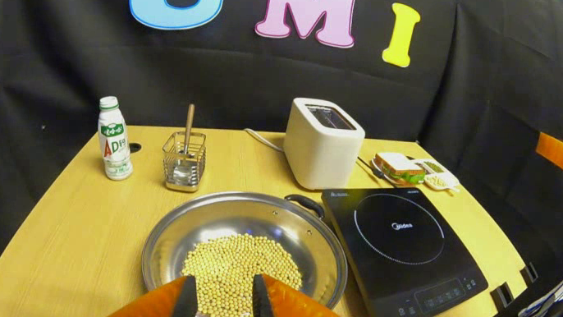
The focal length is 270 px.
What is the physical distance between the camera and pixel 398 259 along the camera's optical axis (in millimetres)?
383

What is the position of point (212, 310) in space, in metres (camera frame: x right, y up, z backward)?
(-0.081, -0.234, -0.290)

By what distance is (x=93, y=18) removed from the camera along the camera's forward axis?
0.540 meters

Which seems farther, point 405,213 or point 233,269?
point 405,213

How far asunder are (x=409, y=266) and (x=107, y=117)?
64.2 centimetres

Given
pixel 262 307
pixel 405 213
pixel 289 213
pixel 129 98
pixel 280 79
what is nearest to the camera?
pixel 262 307

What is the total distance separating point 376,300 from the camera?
1.015 ft

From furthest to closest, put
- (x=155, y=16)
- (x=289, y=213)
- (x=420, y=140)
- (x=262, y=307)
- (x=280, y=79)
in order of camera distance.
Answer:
(x=420, y=140) → (x=280, y=79) → (x=155, y=16) → (x=289, y=213) → (x=262, y=307)

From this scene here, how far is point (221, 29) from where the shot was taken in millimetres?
722

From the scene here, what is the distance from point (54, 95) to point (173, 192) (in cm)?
61.2

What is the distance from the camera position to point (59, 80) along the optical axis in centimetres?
59.5

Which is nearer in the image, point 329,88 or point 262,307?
point 262,307

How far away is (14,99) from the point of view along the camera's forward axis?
513 mm

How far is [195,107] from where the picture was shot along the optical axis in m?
0.847

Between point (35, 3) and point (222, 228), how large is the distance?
0.962 metres

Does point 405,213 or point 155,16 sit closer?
point 405,213

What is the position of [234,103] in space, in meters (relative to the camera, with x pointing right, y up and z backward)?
(-0.158, 0.218, -0.879)

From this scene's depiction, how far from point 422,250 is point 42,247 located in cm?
67.8

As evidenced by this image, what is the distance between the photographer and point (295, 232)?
42.1 centimetres

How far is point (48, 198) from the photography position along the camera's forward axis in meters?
0.382

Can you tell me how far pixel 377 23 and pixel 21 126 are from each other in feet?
4.460

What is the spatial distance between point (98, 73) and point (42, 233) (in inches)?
23.94

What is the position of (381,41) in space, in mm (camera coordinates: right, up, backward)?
(410, 499, -876)
